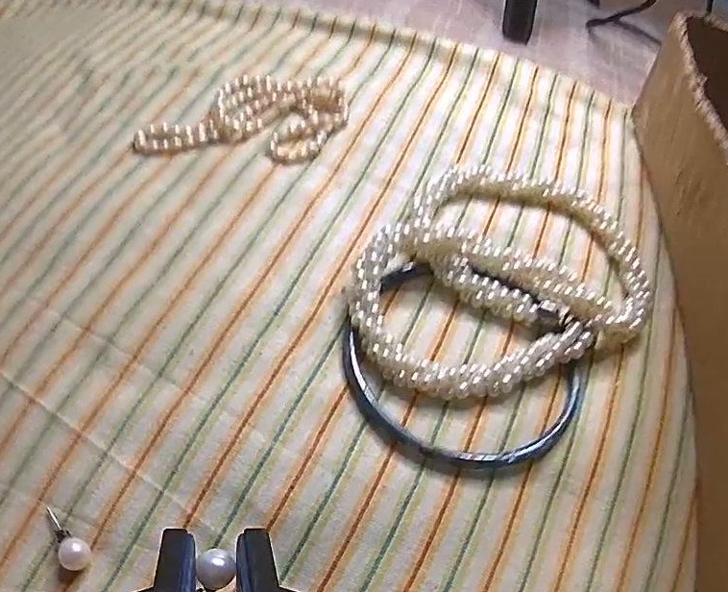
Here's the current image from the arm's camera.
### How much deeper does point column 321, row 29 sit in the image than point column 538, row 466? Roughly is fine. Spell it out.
eleven centimetres

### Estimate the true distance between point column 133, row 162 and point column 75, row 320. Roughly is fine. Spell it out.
seven centimetres

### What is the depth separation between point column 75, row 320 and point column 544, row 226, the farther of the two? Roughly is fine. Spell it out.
four centimetres

